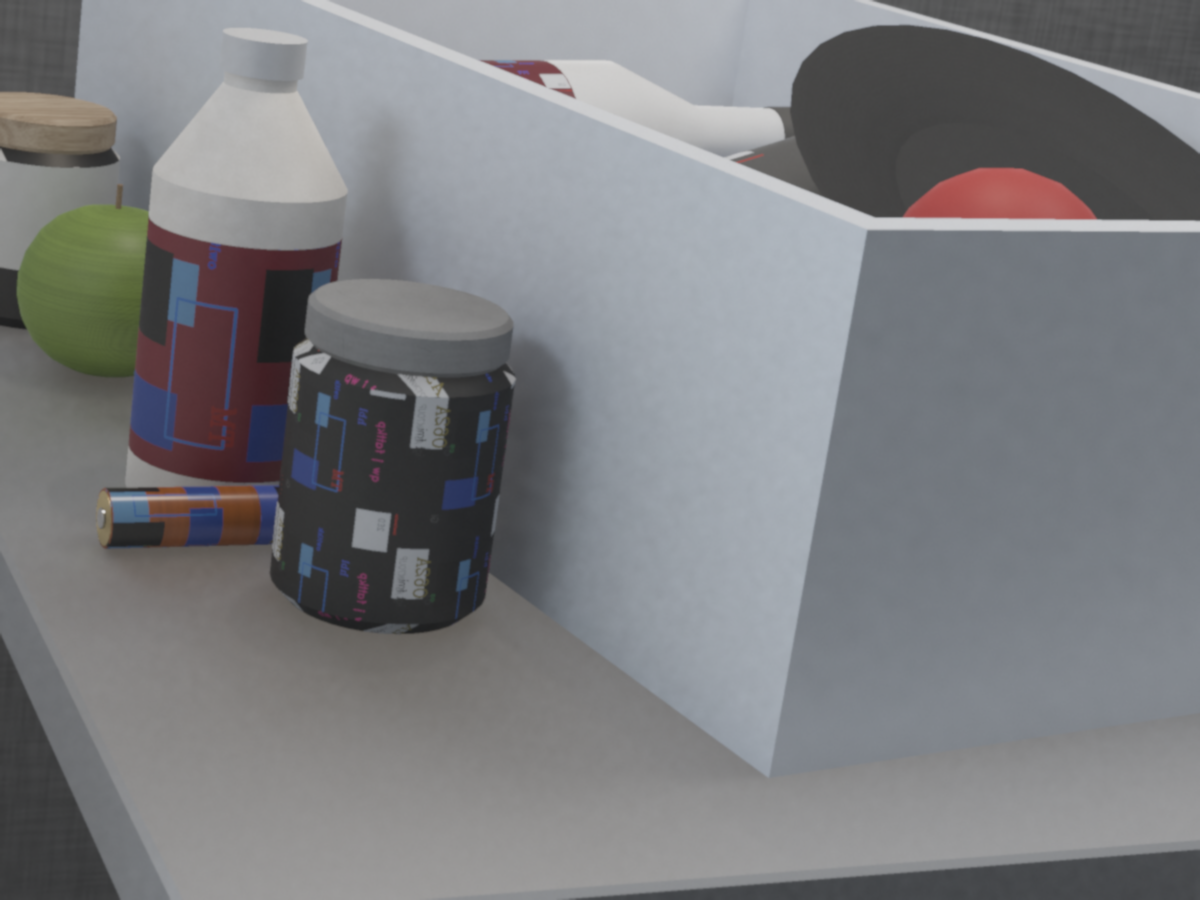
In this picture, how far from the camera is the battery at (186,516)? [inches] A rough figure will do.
32 inches
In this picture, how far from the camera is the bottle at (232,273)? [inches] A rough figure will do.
33 inches
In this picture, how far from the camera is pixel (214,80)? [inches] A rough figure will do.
41 inches
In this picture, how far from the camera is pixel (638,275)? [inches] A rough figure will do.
30 inches
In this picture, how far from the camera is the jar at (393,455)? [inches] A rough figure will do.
30 inches
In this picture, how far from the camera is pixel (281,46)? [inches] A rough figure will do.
33 inches
